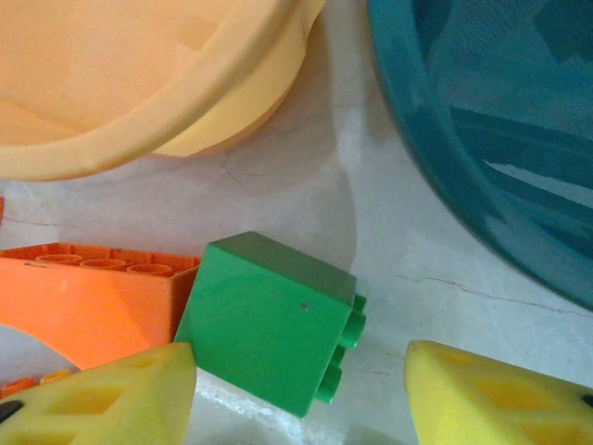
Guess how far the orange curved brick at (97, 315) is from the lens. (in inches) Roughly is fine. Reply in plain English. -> The distance from the camera to the orange curved brick at (97, 315) is 4 inches.
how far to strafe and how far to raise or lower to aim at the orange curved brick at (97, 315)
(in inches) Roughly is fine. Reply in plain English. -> Aligning the claw with the orange curved brick at (97, 315) in the gripper's own frame takes 2 inches to the left and 0 inches up.
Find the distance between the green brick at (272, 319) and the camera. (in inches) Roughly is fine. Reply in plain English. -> By my estimate, the green brick at (272, 319) is 3 inches from the camera.
